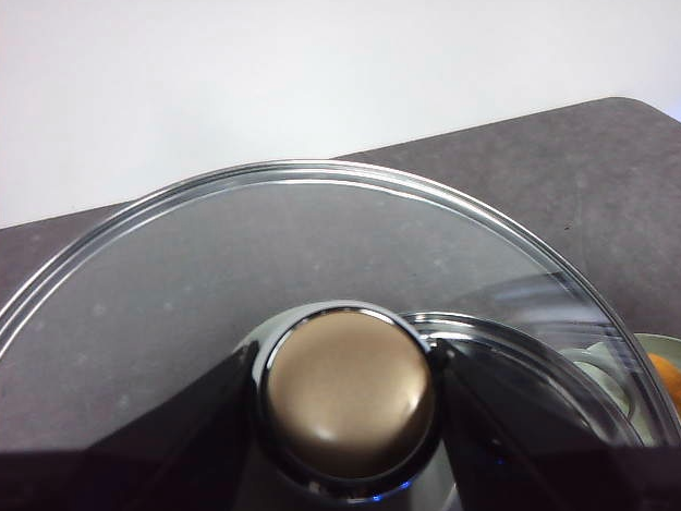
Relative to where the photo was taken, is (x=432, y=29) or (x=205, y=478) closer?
(x=205, y=478)

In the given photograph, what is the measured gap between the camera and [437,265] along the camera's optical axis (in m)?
0.198

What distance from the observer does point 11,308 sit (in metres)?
0.170

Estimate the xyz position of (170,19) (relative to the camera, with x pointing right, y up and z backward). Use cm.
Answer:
(-20.1, 28.0, -59.0)

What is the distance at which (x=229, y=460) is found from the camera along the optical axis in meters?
0.108

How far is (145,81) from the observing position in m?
0.622

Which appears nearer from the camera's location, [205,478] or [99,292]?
[205,478]

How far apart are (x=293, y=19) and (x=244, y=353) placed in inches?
24.20

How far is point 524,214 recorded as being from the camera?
2.307 feet

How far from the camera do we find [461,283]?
0.638ft

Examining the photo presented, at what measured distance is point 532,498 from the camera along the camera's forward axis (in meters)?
0.080

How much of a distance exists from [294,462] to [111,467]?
0.146ft

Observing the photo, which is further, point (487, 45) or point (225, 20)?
point (487, 45)

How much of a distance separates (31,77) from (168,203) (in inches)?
20.45

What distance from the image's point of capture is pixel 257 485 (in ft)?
0.386

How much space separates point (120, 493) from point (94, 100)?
65.2 cm

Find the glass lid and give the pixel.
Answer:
[207, 277]

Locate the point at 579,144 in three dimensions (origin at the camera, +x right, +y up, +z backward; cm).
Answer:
(40.6, 19.0, -84.2)
